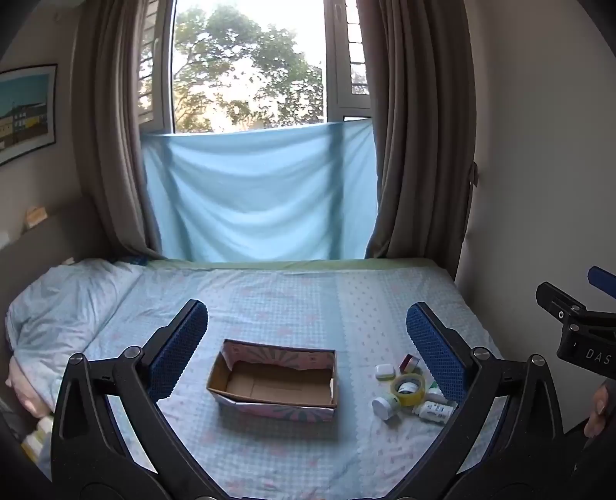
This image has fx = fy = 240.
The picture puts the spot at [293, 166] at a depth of 114.1 centimetres.
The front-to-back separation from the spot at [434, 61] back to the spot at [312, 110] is 36.5 centimetres.
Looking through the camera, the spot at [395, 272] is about 99.0 centimetres away.
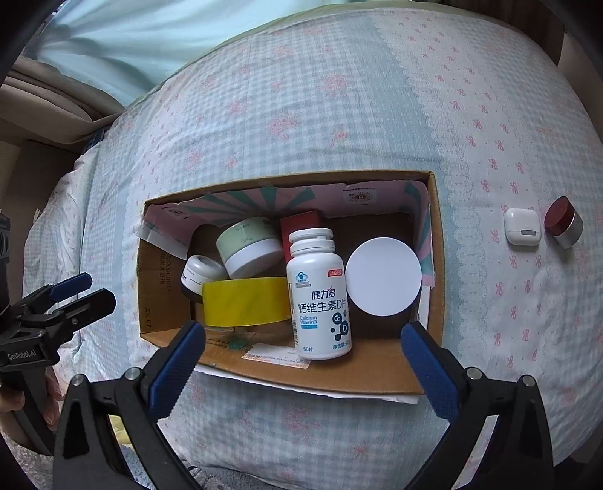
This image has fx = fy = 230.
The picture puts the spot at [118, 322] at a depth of 40.2 centimetres.
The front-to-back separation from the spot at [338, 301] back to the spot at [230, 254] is 4.9 centimetres.
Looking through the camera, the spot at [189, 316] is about 30.2 centimetres away.
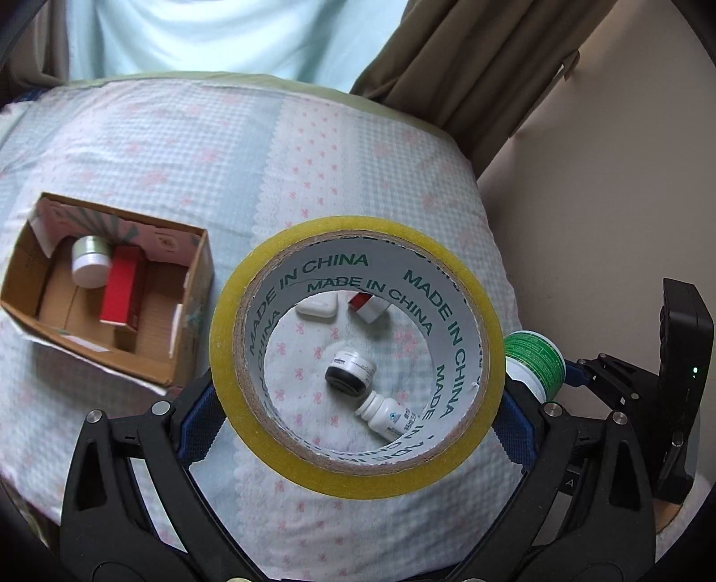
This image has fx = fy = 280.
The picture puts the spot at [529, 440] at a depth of 5.9 centimetres.
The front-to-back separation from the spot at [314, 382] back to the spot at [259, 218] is 6.4 centimetres.
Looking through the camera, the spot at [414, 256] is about 10.2 centimetres away.
